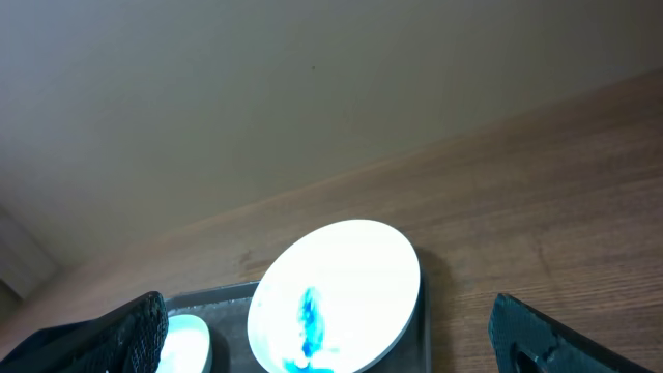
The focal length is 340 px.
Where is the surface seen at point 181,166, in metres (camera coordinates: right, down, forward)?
(-0.300, -0.039, 0.686)

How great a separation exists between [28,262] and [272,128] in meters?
0.781

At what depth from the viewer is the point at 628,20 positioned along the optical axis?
45.9cm

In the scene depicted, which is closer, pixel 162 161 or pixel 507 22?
pixel 507 22

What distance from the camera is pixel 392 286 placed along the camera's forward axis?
0.322 metres

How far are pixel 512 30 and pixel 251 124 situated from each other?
1.459 feet

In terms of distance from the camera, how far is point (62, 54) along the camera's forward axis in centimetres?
60.0

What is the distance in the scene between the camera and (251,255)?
0.524 m

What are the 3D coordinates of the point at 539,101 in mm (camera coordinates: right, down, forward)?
(333, -133, 527)

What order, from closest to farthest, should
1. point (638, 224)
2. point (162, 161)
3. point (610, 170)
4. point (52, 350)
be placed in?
point (52, 350), point (638, 224), point (610, 170), point (162, 161)

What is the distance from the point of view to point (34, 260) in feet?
2.865

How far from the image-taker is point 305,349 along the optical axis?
31.1 cm

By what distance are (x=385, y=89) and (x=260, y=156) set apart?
0.871ft

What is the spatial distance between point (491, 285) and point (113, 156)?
733mm

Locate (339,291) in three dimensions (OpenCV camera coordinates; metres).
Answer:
(0.011, 0.111, 0.350)

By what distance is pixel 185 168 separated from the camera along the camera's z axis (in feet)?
2.249

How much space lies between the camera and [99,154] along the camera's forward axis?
70.0 centimetres

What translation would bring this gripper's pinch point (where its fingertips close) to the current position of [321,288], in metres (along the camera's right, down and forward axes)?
(-0.007, 0.076, 0.267)

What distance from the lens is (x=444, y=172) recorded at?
0.491 metres

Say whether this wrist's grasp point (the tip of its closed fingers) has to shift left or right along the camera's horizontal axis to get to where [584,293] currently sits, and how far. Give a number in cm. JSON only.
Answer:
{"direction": "right", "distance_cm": 19.6}

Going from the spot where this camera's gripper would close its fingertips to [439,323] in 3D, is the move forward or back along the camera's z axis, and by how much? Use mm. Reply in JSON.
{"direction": "forward", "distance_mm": 191}

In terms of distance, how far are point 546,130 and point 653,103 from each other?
0.116 meters

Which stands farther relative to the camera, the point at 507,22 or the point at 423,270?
the point at 507,22

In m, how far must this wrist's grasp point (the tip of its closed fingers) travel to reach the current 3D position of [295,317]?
0.271

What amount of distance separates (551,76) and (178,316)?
0.629 meters

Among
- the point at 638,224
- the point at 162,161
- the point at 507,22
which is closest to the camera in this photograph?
the point at 638,224
